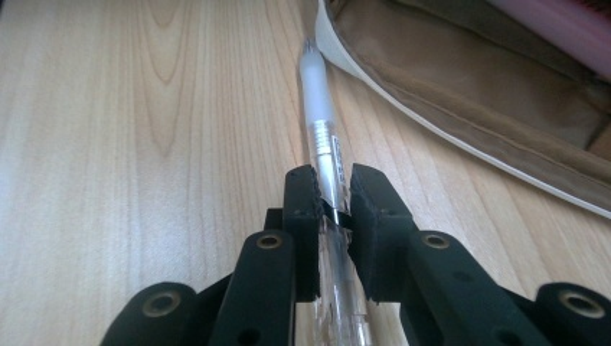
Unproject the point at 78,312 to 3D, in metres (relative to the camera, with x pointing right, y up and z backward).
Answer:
(-0.081, -0.050, -0.112)

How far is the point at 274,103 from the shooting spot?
0.465ft

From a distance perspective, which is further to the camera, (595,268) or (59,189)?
(59,189)

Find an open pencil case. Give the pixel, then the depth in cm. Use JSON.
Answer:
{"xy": [463, 108], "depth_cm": 12.6}

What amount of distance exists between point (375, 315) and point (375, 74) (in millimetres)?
96

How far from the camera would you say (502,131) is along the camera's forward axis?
4.82 inches

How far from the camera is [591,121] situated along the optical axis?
120mm

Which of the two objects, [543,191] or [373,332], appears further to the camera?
[543,191]

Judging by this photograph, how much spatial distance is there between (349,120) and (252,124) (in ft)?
0.138

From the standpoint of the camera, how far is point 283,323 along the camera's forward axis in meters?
0.048

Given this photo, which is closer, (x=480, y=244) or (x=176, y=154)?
(x=480, y=244)

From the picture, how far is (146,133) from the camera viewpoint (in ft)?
0.461

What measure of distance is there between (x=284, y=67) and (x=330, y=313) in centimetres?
11.1

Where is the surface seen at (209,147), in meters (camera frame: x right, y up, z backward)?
(-0.041, 0.011, -0.135)

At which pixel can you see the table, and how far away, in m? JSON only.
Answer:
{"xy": [146, 144], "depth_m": 0.138}

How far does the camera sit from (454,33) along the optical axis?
0.142 m

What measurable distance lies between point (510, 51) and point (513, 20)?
0.012m

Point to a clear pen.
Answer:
[322, 153]

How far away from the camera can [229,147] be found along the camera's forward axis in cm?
13.4

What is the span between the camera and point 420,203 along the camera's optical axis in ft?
0.387
